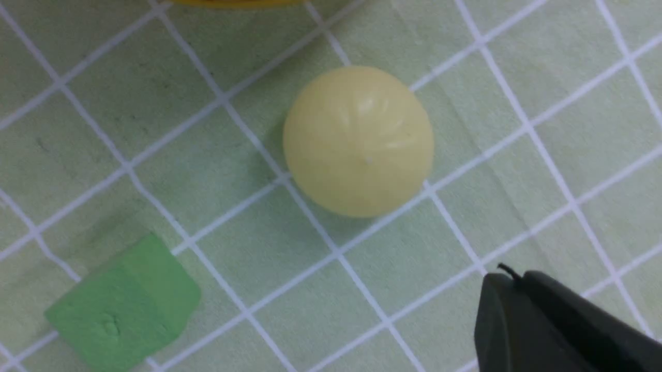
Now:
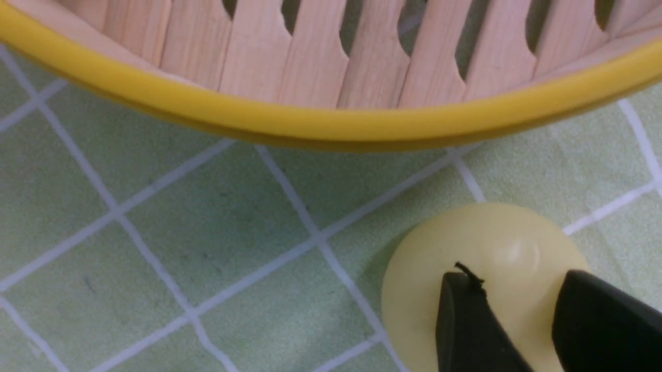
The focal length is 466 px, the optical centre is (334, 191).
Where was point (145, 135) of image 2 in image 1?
[76, 18]
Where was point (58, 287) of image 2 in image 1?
[16, 148]
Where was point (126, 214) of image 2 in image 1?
[67, 84]
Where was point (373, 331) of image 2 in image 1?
[275, 176]
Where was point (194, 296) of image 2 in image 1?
[127, 152]
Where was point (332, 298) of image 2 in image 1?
[238, 148]
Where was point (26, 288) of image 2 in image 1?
out of view
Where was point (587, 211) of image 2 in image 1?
[428, 68]
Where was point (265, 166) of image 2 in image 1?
[175, 40]
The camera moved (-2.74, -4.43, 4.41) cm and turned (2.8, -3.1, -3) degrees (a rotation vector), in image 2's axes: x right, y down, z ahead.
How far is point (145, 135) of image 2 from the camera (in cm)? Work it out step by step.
Same point in image 1: (76, 18)
Lens distortion: small
With the camera's turn undone = (76, 18) rotated by (-2.8, 3.1, 3) degrees = (120, 36)
Disparity in y = 36 − 135 = -99 px
Pixels from centre = 36 − 191 = -155 px
Depth = (focal length × move down − pixels from centre × move ahead) ÷ disparity = (466 × (-4.43) − (-155) × 4.41) ÷ (-99) = (-2064.38 − (-683.55)) ÷ (-99) = -1380.83 ÷ (-99) = 13.9 cm
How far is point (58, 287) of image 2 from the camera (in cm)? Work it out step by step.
Same point in image 1: (16, 148)
Lens distortion: small
With the camera's turn undone = (16, 148) rotated by (-2.8, 3.1, 3) degrees = (55, 157)
Disparity in y = 157 − 287 = -130 px
Pixels from centre = 157 − 191 = -34 px
Depth = (focal length × move down − pixels from centre × move ahead) ÷ disparity = (466 × (-4.43) − (-34) × 4.41) ÷ (-130) = (-2064.38 − (-149.94)) ÷ (-130) = -1914.44 ÷ (-130) = 14.7 cm
